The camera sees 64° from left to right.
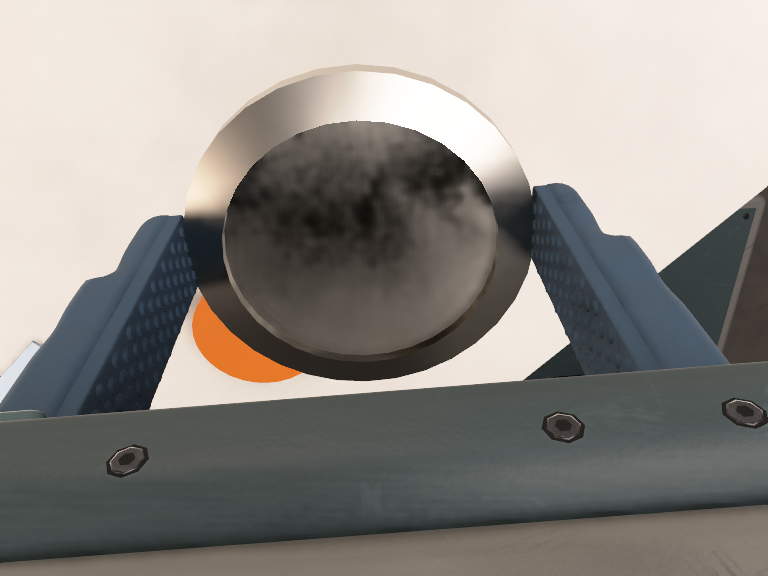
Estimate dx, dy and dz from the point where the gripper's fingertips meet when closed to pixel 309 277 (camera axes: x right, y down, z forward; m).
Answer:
(-0.014, 0.012, 0.001)

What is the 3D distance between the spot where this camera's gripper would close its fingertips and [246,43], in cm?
21.5

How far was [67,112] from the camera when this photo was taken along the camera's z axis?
0.347 meters

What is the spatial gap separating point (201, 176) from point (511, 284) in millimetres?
84

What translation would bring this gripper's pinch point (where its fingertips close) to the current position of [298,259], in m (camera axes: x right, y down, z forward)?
(-0.016, 0.007, -0.002)

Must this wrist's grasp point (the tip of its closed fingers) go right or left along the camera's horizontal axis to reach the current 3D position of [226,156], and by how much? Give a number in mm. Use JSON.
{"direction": "left", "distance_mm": 30}

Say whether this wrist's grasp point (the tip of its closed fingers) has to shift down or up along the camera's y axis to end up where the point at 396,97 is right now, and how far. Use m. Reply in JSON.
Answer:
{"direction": "up", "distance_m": 0.028}

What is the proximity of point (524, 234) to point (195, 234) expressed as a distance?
0.083m

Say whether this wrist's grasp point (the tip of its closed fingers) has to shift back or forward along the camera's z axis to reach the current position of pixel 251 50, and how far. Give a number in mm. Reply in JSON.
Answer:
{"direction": "forward", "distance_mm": 169}

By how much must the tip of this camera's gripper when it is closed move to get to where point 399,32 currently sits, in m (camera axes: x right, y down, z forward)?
(0.014, -0.122, 0.167)

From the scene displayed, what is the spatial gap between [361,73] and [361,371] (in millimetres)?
84

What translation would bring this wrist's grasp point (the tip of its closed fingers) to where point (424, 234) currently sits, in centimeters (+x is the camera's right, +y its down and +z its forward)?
(1.6, 0.1, -0.5)

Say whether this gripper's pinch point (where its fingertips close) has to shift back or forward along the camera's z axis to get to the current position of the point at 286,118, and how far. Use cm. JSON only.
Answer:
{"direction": "back", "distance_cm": 2.4}

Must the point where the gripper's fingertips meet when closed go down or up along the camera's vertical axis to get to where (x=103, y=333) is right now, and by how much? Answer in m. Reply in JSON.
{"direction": "down", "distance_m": 0.023}

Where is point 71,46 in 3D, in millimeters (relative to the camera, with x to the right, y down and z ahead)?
(-166, -128, 328)

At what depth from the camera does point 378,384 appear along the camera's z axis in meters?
0.466

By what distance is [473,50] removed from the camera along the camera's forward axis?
33.7 cm

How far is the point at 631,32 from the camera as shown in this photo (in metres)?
0.334

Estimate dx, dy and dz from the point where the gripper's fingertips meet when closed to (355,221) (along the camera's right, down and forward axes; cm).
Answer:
(-0.1, -0.2, -0.8)

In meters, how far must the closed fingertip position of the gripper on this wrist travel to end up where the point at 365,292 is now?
0.016
